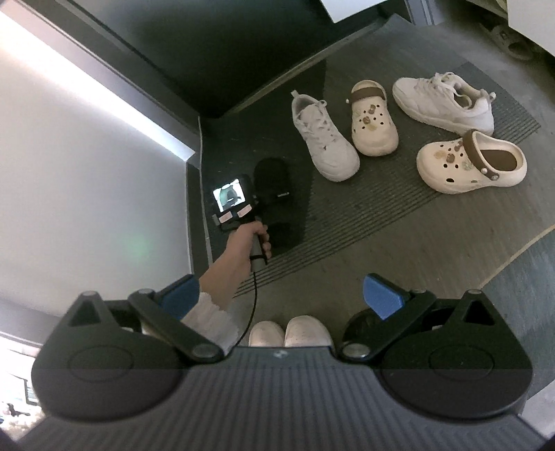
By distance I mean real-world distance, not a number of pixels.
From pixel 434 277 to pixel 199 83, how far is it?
3.242ft

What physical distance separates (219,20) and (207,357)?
3.200 ft

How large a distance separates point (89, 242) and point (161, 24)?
2.444 feet

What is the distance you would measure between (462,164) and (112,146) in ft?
2.852

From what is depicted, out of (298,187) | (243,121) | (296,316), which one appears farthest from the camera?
(243,121)

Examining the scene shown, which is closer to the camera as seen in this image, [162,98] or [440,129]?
[440,129]

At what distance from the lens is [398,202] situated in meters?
0.514

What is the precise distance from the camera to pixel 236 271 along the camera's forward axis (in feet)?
1.392

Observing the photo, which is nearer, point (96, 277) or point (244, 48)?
point (96, 277)

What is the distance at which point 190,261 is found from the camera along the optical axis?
27.40 inches

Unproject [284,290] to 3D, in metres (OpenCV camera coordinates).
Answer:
(0.005, 0.166, 0.583)

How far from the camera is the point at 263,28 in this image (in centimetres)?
74.6

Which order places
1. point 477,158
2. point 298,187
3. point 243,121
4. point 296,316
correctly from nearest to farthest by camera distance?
point 477,158 → point 296,316 → point 298,187 → point 243,121

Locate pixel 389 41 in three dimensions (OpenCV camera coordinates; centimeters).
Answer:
(37.6, -62.1, 69.1)

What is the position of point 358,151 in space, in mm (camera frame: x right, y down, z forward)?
(190, -165, 607)

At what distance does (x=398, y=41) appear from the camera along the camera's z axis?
0.668 meters

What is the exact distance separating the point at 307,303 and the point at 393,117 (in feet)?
1.657

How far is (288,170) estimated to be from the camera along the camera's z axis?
27.96 inches

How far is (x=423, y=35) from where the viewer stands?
0.622 meters

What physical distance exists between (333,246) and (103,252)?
0.509m

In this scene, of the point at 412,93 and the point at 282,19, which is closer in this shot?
the point at 412,93

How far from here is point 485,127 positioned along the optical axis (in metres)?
0.402

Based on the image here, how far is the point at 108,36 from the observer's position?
0.573m
